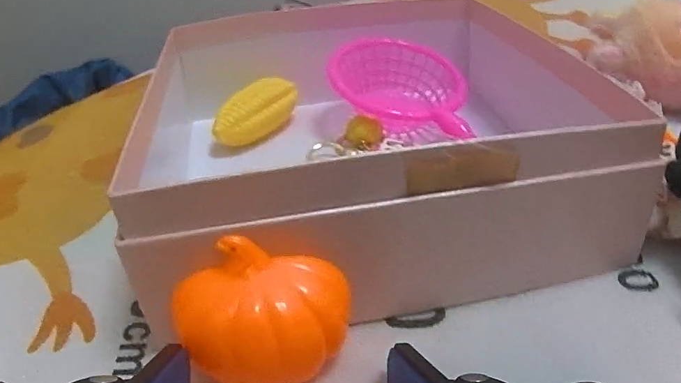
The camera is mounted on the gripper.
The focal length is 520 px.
1. Verify: width of the yellow corn toy > 0.02 m? True or false?
True
2. Say which is nearer to the lens: the yellow corn toy or the orange toy pumpkin.
The orange toy pumpkin
3. nearer the camera? the pink box or the pink strainer
The pink box
